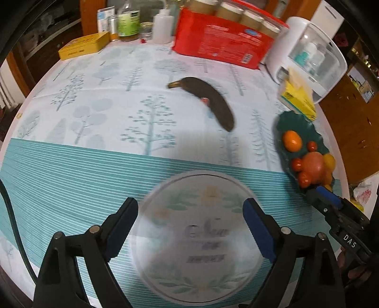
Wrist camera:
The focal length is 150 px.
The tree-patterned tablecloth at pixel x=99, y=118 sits 20.9 centimeters from the camera.
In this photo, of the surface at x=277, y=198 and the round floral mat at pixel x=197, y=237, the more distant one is the surface at x=277, y=198.
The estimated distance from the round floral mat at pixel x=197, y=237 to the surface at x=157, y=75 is 31.3 centimeters.
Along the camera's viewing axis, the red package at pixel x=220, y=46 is 29.9 centimeters out.
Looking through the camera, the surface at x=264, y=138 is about 26.0 centimeters away.
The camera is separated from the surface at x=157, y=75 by 27.5 centimeters.
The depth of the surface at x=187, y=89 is 25.6 centimeters.
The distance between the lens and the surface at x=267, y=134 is 26.5 centimeters.
